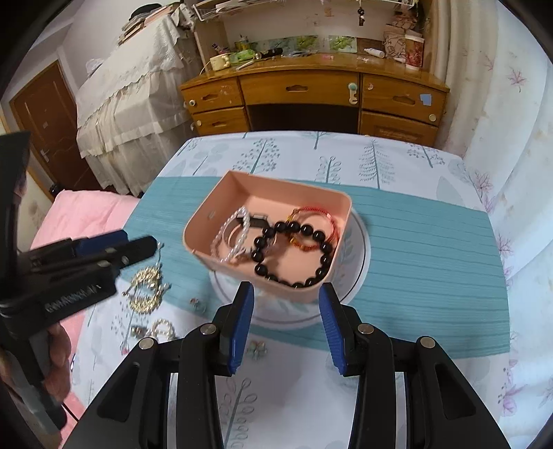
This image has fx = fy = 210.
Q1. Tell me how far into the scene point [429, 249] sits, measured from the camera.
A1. 22.9 centimetres

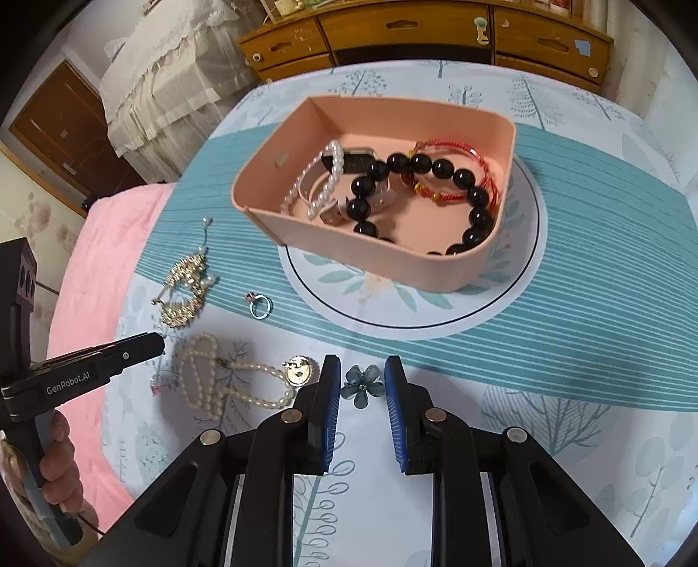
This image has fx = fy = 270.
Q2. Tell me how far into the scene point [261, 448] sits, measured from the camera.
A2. 6.2 centimetres

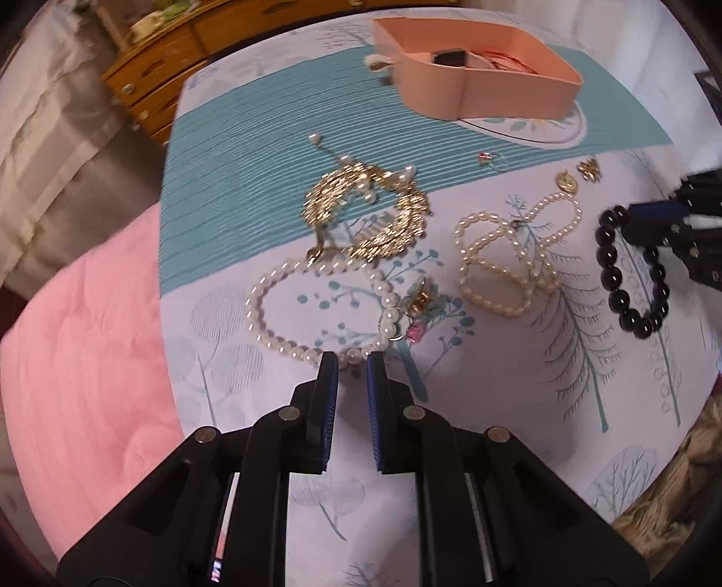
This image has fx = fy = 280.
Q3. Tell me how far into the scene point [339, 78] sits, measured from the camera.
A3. 21.3 centimetres

